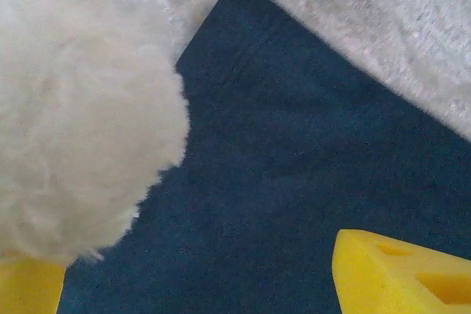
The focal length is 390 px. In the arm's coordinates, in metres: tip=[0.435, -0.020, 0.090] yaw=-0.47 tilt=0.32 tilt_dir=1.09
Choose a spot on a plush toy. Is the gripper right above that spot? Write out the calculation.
Plush toy: pixel (29, 113)
Spot straight below the gripper: (197, 169)
Error right in the picture ≈ -0.028 m
Error up in the picture ≈ 0.036 m
Picture right, in the arm's axes = (cos(yaw), sin(yaw)) = (cos(-0.47), sin(-0.47)) = (0.892, -0.453)
Picture up, in the arm's axes = (-sin(yaw), cos(yaw)) = (0.453, 0.892)
Move = error right · picture right + error up · picture up = -0.028 · (0.892, -0.453) + 0.036 · (0.453, 0.892) = (-0.009, 0.045) m
Goal = tip + move = (0.435, -0.020) + (-0.009, 0.045) = (0.426, 0.025) m
Distance to move = √((-0.009)² + 0.045²) = 0.046 m
Lined up (within 0.02 m)? 0.046 ≥ 0.02, so no
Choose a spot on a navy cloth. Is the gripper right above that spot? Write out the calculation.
Navy cloth: pixel (306, 151)
Spot straight below the gripper: (197, 169)
Error right in the picture ≈ 0.045 m
Error up in the picture ≈ 0.007 m
Picture right, in the arm's axes = (cos(yaw), sin(yaw)) = (cos(-0.47), sin(-0.47)) = (0.892, -0.453)
Picture up, in the arm's axes = (-sin(yaw), cos(yaw)) = (0.453, 0.892)
Move = error right · picture right + error up · picture up = 0.045 · (0.892, -0.453) + 0.007 · (0.453, 0.892) = (0.043, -0.014) m
Goal = tip + move = (0.435, -0.020) + (0.043, -0.014) = (0.478, -0.034) m
Distance to move = √(0.043² + (-0.014)²) = 0.045 m
Lined up (within 0.02 m)? 0.045 ≥ 0.02, so no
